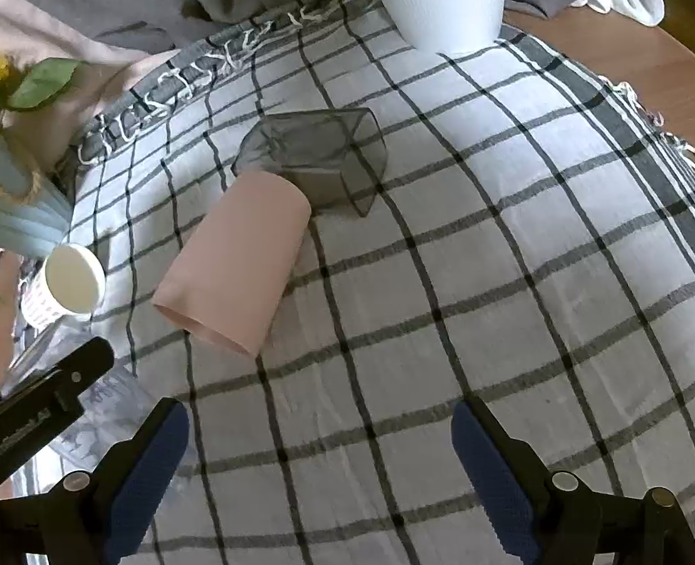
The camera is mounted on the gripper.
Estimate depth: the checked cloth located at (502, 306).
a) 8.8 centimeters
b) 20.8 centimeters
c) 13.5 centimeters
b) 20.8 centimeters
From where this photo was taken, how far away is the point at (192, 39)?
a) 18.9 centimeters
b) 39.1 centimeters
b) 39.1 centimeters
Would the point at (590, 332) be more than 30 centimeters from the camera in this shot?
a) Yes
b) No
b) No
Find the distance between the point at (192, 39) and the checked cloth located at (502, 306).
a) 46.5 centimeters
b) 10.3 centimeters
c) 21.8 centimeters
a) 46.5 centimeters
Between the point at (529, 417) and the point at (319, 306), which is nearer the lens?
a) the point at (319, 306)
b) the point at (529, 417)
b) the point at (529, 417)
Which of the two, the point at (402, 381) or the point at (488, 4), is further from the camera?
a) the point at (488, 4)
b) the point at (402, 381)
a) the point at (488, 4)
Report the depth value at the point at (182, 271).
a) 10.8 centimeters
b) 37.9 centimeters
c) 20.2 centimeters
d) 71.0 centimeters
c) 20.2 centimeters
